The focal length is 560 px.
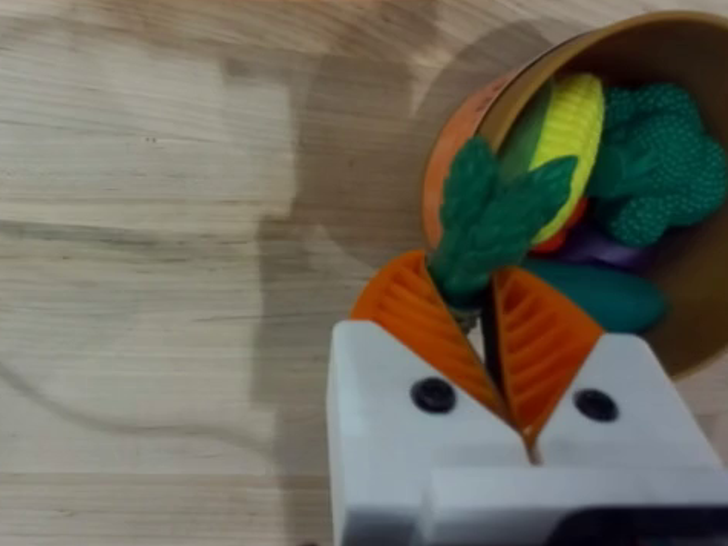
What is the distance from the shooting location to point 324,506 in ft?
0.991

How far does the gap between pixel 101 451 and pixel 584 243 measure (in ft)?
0.815

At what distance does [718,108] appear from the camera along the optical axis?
23.5 centimetres

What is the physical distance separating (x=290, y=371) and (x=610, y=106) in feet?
0.609

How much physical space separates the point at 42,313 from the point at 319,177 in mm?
146

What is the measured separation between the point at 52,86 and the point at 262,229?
11.0 cm

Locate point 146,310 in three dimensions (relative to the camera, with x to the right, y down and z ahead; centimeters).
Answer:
(-10.5, 1.8, 26.1)

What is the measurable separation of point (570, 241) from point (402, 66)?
110 mm

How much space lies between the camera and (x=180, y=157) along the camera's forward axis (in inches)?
9.87

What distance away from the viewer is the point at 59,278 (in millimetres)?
249

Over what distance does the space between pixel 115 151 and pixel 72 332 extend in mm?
88

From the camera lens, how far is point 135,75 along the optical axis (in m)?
0.240

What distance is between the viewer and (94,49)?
0.767 ft

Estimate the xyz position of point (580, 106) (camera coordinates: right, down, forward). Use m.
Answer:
(0.071, -0.055, 0.192)

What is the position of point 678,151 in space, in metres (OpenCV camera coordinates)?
(0.120, -0.047, 0.226)

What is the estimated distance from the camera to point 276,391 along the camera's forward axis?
0.284m

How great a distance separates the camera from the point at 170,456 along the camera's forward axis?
10.95 inches

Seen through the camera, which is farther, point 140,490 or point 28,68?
point 140,490

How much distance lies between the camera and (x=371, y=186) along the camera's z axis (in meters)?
0.273
